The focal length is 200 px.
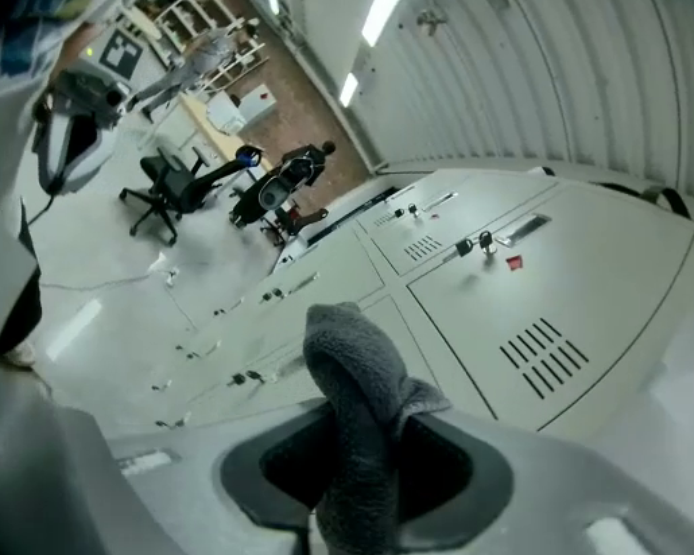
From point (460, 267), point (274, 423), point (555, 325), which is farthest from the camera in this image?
point (460, 267)

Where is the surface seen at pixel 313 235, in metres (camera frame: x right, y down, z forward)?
(-0.706, -0.887, 4.228)

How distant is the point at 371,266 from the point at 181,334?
1558 millimetres

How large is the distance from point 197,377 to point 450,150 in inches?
126.66

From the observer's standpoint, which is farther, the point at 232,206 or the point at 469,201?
the point at 232,206

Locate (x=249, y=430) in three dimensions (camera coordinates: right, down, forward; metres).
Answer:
(-0.036, 0.053, 0.058)

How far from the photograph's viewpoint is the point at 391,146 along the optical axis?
151.04 inches

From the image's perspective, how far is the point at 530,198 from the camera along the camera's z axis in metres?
0.316

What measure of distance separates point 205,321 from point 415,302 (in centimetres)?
182.9

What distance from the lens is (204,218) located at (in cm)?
226.7

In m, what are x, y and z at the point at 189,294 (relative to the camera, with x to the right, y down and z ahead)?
(-1.350, 0.119, 1.529)

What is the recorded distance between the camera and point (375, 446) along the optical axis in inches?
2.83

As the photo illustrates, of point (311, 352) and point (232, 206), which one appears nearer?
point (311, 352)

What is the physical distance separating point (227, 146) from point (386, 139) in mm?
3177

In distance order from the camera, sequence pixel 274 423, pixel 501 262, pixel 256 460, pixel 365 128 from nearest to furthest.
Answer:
pixel 256 460 → pixel 274 423 → pixel 501 262 → pixel 365 128

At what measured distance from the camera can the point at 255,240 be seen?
3253 mm

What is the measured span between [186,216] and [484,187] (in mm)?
2692

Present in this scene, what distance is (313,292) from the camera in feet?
1.687

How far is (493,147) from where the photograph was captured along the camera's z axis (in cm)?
154.6

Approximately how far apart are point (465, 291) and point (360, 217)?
65.8cm

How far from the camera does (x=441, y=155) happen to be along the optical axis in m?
2.540

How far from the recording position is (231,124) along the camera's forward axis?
2178mm

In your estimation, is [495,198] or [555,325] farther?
[495,198]
